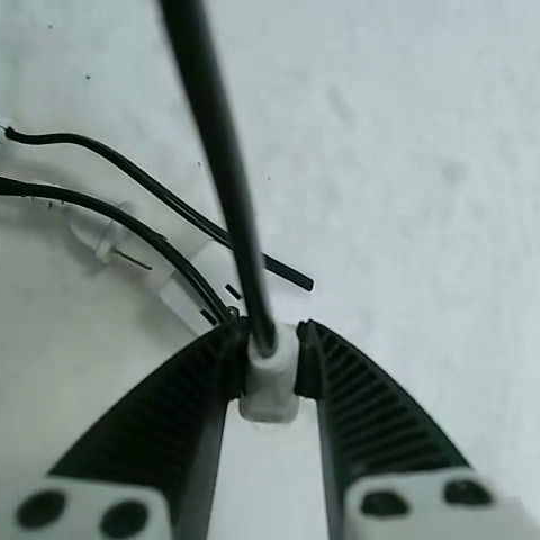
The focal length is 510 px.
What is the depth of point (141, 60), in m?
0.198
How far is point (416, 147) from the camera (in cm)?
19.9
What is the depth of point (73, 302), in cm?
19.3
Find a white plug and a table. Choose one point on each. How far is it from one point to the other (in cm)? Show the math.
White plug: pixel (266, 387), depth ≈ 12.4 cm
Table: pixel (468, 168), depth ≈ 19.9 cm
Difference in the image plane ≈ 10.1 cm
Depth difference = 19.9 - 12.4 = 7.5 cm
Straight-line distance = sqrt(difference in the image plane^2 + depth difference^2) = sqrt(10.1^2 + 7.5^2) = 12.6 cm
